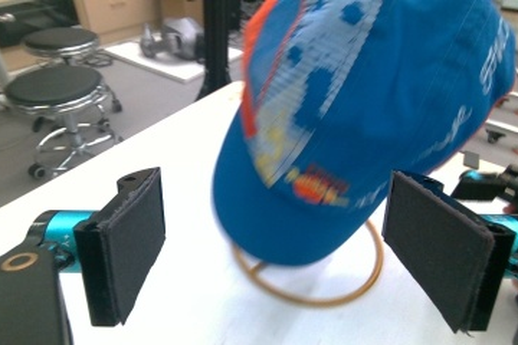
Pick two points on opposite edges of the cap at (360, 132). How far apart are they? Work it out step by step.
Real size ≈ 16.4 cm
Endpoints: (228, 132), (474, 132)
Size in the image = 474 − 228 = 246 px
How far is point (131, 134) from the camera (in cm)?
158.5
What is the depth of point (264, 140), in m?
0.212
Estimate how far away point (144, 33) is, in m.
2.401
